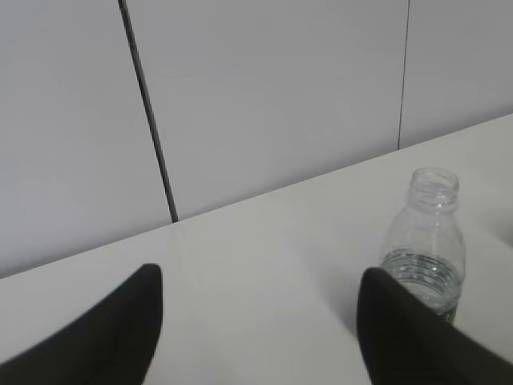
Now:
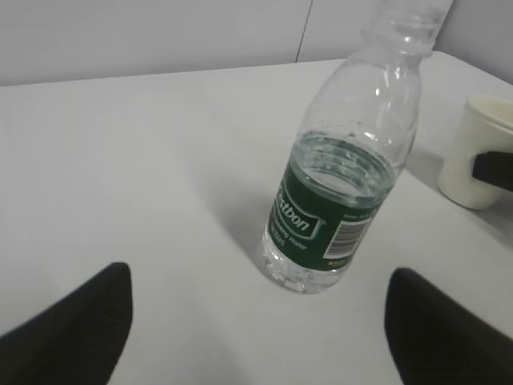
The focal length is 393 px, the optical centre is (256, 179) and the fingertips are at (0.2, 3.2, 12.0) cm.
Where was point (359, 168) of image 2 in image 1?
[438, 276]
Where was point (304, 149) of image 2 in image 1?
[391, 265]
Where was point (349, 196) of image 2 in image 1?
[433, 299]
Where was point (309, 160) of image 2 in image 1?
[397, 272]
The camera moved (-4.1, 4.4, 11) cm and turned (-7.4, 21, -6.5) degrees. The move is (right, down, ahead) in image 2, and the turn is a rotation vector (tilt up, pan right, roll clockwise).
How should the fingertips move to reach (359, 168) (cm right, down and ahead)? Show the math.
Match in image 1: (438, 276)
Lens distortion: small
Without the rotation = (438, 276) rotated by (7.4, -21, 6.5) degrees = (273, 227)
Shift in x = 273 - 359 = -86 px
Pixels from centre = 273 - 256 = 17 px
Depth = (focal length * move right - pixels from centre * move ahead) / shift = (393 * (-4.1) - 17 * 11) / (-86) = (-1611.3 - 187) / (-86) = -1798.3 / (-86) = 20.9 cm
Right of the camera = (x - centre x) * depth / focal length = (359 - 256) * 20.9 / 393 = 5.5 cm
Down from the camera = (y - centre y) * depth / focal length = (168 - 179) * 20.9 / 393 = -0.6 cm
From the fingertips = (right, down, depth) - fingertips = (5.5, -0.6, 20.9) - (0.2, 3.2, 12.0) = (5.3, -3.8, 8.9) cm
Would the fingertips close on that exact spot? no
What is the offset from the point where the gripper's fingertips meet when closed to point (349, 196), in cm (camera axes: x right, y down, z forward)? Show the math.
Match in image 1: (433, 299)
Lens distortion: small
Without the rotation = (433, 299) rotated by (7.4, -21, 6.5) degrees = (266, 247)
Shift in x = 266 - 349 = -83 px
Pixels from centre = 266 - 256 = 10 px
Depth = (focal length * move right - pixels from centre * move ahead) / shift = (393 * (-4.1) - 10 * 11) / (-83) = (-1611.3 - 110) / (-83) = -1721.3 / (-83) = 20.7 cm
Right of the camera = (x - centre x) * depth / focal length = (349 - 256) * 20.7 / 393 = 4.9 cm
Down from the camera = (y - centre y) * depth / focal length = (196 - 179) * 20.7 / 393 = 0.9 cm
From the fingertips = (right, down, depth) - fingertips = (4.9, 0.9, 20.7) - (0.2, 3.2, 12.0) = (4.7, -2.3, 8.7) cm
Would the fingertips close on that exact spot? no
